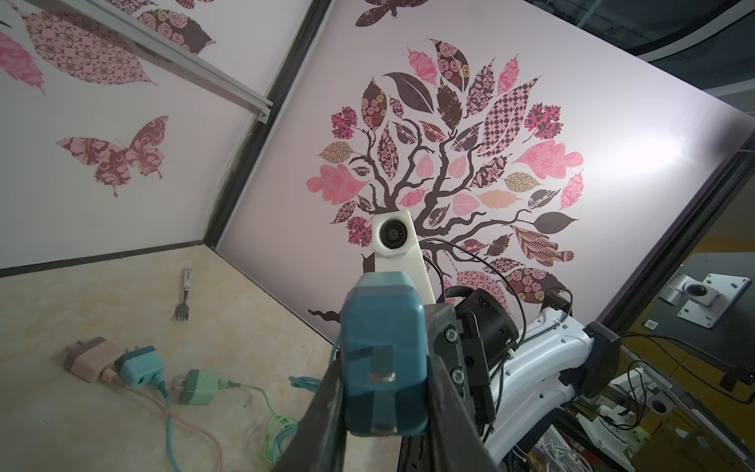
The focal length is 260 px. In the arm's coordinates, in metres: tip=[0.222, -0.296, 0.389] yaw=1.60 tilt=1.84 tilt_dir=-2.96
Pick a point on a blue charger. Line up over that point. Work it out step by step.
Blue charger: at (383, 359)
Going straight down, the gripper lands: below the image
Offset right in the image ≈ -0.005 m
Offset up in the image ≈ -0.010 m, ignoring height (the point only appears above the landing spot because of the viewpoint)
Image right, in the arm's axes = (cos(yaw), sin(yaw)) = (cos(1.60), sin(1.60)) = (-0.029, 1.000)
Image up, in the arm's axes = (-sin(yaw), cos(yaw)) = (-1.000, -0.029)
Move = offset right * image right + offset up * image up = -0.005 * (-0.029, 1.000) + (-0.010) * (-1.000, -0.029) = (0.010, -0.005) m
Target = tip + move = (0.222, -0.296) + (0.010, -0.005) = (0.232, -0.301) m
Length of the move = sqrt(0.010^2 + (-0.005)^2) = 0.011 m
Lined up already (within 0.02 m)? 0.011 < 0.02, so yes
